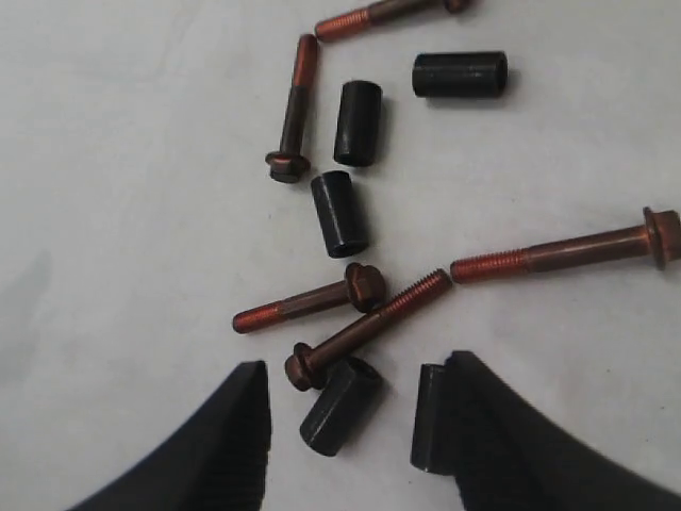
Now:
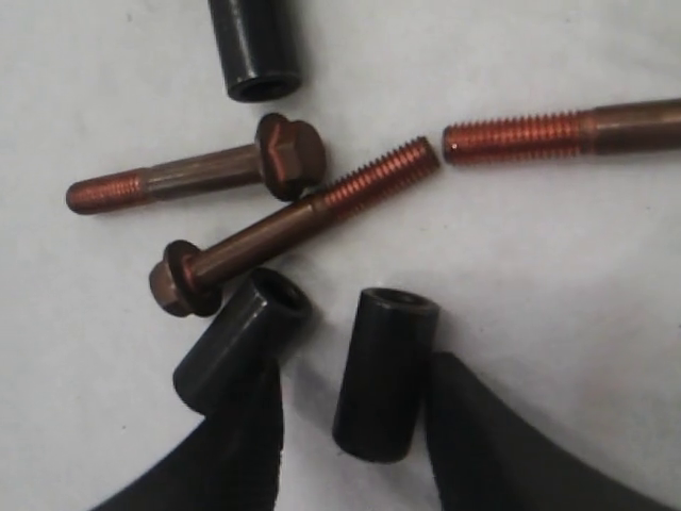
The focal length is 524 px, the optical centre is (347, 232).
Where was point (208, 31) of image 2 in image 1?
[314, 220]
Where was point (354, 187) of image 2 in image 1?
[403, 301]
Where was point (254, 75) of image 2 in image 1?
[342, 243]
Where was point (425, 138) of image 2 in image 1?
[441, 269]
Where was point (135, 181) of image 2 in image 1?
[275, 309]
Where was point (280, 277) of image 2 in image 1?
[362, 361]
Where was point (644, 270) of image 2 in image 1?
[580, 338]
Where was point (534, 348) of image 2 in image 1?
[523, 395]
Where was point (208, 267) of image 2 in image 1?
[318, 357]
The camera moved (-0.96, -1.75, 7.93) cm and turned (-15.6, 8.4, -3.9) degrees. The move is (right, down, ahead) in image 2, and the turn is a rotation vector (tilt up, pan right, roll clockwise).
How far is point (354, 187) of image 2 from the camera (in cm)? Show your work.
In image 1: (403, 301)
Lens distortion: small
With the camera's turn undone = (403, 301) rotated by (15.6, -8.4, 3.9) degrees = (326, 158)
Shift in y = 158 - 187 = -29 px
Pixels from centre = 158 - 232 = -74 px
Depth = (focal length * move down - pixels from centre * move ahead) / shift = (524 * (-1.75) - (-74) * 7.93) / (-29) = (-917 - (-586.82)) / (-29) = -330.18 / (-29) = 11.4 cm
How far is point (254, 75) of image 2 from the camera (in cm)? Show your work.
In image 1: (342, 243)
Lens distortion: small
With the camera's turn undone = (342, 243) rotated by (15.6, -8.4, 3.9) degrees = (267, 93)
Shift in y = 93 - 75 = 18 px
Pixels from centre = 93 - 232 = -139 px
Depth = (focal length * move down - pixels from centre * move ahead) / shift = (524 * (-1.75) - (-139) * 7.93) / 18 = (-917 - (-1102.27)) / 18 = 185.27 / 18 = 10.3 cm
